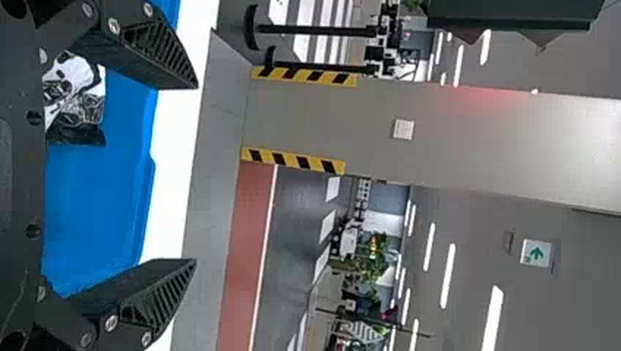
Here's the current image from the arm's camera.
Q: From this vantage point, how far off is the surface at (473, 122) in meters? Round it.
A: About 2.1 m.
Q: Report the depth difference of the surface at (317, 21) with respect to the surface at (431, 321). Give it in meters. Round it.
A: About -2.9 m.
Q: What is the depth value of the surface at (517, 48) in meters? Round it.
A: About 4.4 m.
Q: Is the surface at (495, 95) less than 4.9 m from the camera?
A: Yes.
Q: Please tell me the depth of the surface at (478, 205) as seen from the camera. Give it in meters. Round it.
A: About 5.2 m.
